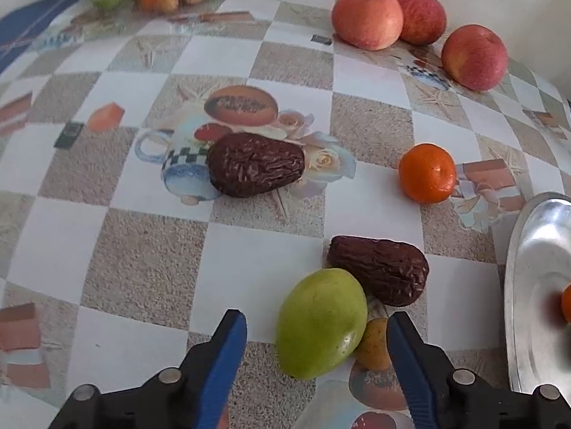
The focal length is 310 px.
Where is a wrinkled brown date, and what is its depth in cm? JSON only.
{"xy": [390, 269], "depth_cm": 14.7}
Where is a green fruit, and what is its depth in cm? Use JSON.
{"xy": [323, 315], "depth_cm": 12.4}
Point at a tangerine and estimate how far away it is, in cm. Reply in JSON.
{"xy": [427, 169], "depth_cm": 17.6}
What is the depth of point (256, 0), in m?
0.29
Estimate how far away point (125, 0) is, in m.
0.24
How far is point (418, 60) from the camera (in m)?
0.29
